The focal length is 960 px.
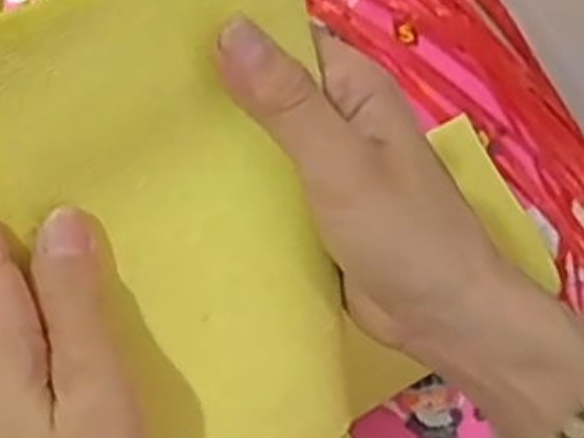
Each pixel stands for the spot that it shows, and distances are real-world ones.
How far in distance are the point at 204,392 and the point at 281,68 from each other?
10.2cm

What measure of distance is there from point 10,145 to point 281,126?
8.0 cm

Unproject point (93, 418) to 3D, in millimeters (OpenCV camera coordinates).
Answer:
(-53, 54, 252)

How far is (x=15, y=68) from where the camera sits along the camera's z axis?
260 mm

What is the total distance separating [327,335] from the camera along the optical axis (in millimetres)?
316

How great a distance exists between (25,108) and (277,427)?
127mm

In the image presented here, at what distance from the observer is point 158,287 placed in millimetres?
296

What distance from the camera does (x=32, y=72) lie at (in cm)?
26.4

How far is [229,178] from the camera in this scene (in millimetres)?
298

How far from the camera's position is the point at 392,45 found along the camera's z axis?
608 mm

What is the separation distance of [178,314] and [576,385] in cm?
12.9

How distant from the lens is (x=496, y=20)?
0.637m

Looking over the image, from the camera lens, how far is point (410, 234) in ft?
0.973

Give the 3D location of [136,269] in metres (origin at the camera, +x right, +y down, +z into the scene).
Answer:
(-0.048, 0.016, 0.294)

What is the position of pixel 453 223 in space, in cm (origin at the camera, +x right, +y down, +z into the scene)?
(4.8, 0.2, 30.3)

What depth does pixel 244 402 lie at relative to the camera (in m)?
0.303
